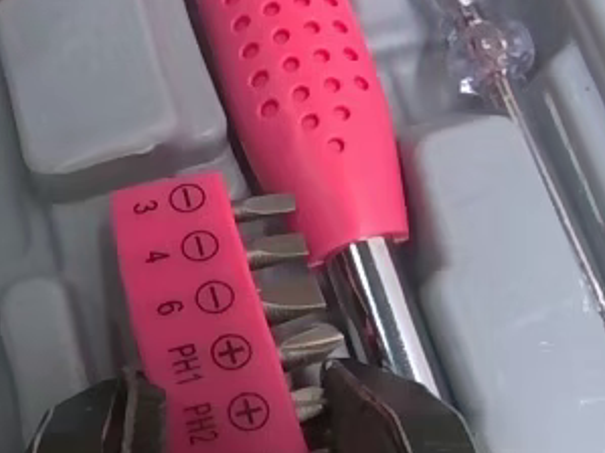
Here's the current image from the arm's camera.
From the viewpoint of this photo, the point at (132, 352) is 10 cm away.
The distance separating the point at (359, 259) and the point at (474, 330) is roughly 2 cm.
Along the camera's viewing axis, the point at (359, 259) is 11 cm out.
The distance between the lens and the point at (243, 160) is 12 cm.
The camera depth at the point at (474, 330) is 11 cm.
The camera's distance to the point at (142, 350) comes out to 10 cm.
Relative to the camera, the point at (502, 350) sits at a depth of 11 cm.
